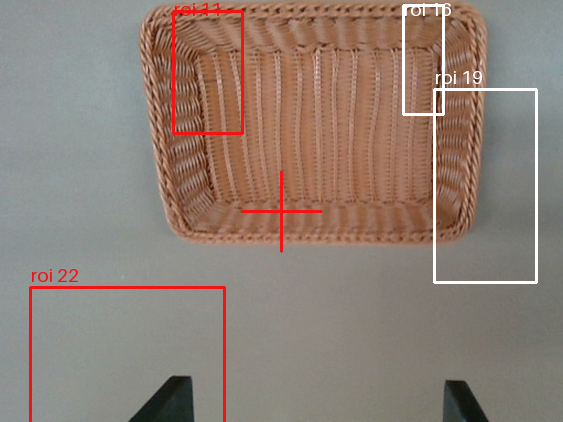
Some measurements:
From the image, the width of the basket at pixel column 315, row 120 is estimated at 9.5in.
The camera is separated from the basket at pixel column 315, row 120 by 19.4in.
